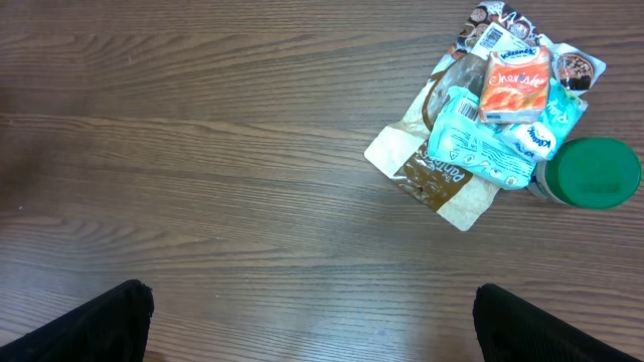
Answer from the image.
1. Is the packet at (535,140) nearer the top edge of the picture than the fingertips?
Yes.
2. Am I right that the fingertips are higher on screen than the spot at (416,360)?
Yes.
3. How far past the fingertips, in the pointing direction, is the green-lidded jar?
Approx. 19.4 centimetres.
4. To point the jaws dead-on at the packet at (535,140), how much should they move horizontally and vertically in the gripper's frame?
Right: 20.6 centimetres; down: 2.3 centimetres.
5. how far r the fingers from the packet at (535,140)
Approx. 30.8 centimetres.
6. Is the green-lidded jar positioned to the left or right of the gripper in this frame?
Right.
